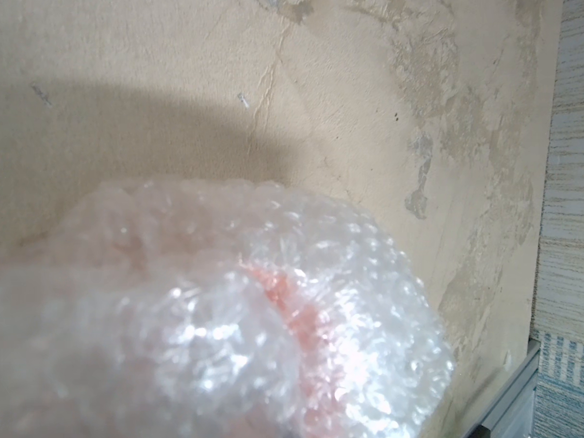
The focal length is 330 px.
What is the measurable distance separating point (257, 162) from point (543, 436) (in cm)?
68.8

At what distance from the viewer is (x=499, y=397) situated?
47.7 cm

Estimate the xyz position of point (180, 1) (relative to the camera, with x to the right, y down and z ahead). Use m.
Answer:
(-0.041, -0.073, 0.115)

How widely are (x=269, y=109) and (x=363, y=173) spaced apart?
80 millimetres

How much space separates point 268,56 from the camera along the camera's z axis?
0.14 m

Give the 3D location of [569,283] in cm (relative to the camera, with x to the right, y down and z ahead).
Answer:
(38.1, 8.5, 51.8)

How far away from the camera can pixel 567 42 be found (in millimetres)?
472

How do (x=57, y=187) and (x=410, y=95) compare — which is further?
(x=410, y=95)

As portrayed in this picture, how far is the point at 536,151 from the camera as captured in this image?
429 millimetres

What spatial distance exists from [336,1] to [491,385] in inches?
18.51

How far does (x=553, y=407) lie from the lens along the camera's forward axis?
1.834 feet

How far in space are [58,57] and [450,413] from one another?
43.1 cm

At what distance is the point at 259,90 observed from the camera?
144 millimetres

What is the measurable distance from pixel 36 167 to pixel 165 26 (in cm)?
6.3

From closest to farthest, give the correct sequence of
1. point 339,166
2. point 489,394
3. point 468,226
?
point 339,166 → point 468,226 → point 489,394

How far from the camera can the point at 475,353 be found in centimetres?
38.9

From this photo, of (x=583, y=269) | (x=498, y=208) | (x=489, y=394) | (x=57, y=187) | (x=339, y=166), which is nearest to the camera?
(x=57, y=187)

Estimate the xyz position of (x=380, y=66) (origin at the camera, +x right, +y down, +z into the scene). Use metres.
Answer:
(0.049, -0.084, 0.203)

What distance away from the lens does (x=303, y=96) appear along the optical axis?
0.16m

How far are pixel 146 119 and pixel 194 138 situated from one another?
2.0 cm

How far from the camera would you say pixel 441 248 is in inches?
11.66

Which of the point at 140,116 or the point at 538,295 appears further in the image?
the point at 538,295

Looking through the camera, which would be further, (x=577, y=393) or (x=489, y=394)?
(x=577, y=393)
